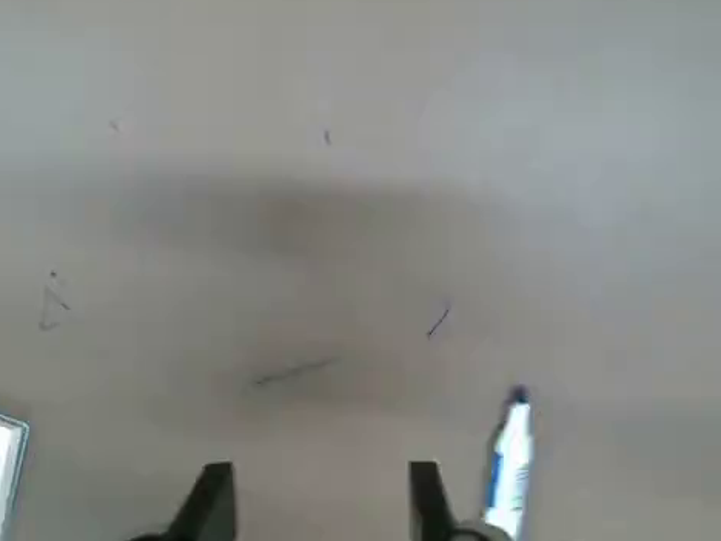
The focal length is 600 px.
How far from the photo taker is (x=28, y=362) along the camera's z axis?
12.34 inches

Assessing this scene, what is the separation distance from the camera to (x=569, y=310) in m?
0.276

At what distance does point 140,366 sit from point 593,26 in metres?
0.269

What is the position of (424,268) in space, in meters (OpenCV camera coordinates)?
(0.030, -0.001, 0.282)

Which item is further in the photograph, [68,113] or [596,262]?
[68,113]

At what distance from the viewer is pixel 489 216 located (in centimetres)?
27.5

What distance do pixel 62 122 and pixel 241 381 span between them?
0.513 ft

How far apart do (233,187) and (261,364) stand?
88mm

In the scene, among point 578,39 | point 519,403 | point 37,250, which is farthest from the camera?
point 37,250

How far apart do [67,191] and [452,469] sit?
0.777ft

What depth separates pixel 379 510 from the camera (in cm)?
30.0

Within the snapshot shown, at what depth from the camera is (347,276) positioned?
28.7cm

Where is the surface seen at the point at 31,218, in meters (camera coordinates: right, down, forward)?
(-0.168, -0.027, 0.303)

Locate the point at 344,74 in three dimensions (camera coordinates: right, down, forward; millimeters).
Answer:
(-8, -90, 275)

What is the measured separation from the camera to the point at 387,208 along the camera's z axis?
11.04 inches

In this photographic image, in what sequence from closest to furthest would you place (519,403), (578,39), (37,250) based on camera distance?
(578,39) < (519,403) < (37,250)

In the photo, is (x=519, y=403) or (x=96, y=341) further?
(x=96, y=341)

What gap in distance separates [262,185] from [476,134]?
103 mm

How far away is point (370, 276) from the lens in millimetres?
285

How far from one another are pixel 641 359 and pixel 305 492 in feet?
0.578

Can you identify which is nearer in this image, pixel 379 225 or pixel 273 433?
pixel 379 225

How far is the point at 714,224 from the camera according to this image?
264 mm

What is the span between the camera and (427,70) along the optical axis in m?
0.270
